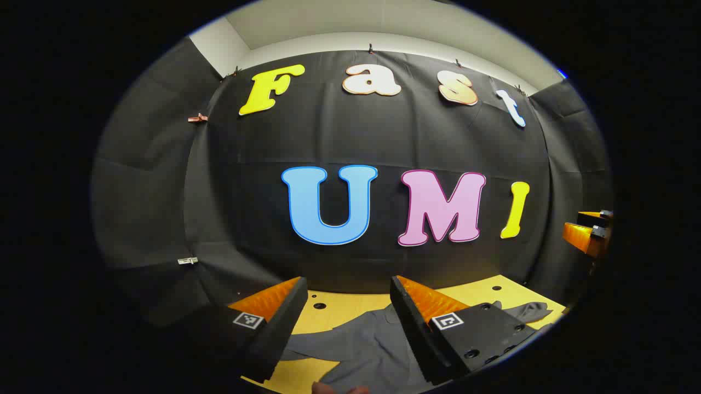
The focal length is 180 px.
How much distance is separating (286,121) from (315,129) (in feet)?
0.422

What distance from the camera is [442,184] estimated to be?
22.43 inches

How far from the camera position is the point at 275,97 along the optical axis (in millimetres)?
554

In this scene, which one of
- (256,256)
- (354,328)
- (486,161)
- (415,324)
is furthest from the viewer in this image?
(256,256)

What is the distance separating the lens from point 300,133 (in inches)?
22.55

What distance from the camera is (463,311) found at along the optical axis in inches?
2.33

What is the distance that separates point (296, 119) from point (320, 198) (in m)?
0.349

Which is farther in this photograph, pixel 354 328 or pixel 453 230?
pixel 453 230

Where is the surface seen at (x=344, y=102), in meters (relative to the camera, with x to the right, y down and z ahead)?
(-0.017, -0.426, 0.565)

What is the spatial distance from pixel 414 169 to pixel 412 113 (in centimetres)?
25.2

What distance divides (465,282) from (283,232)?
2.883 feet

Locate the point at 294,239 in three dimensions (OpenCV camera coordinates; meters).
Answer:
(-0.205, 0.166, 0.624)

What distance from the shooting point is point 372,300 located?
66.4 cm

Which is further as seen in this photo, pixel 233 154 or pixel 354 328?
pixel 233 154

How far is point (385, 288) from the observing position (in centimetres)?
67.0

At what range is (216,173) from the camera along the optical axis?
0.577 m

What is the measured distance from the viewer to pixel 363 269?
0.638m
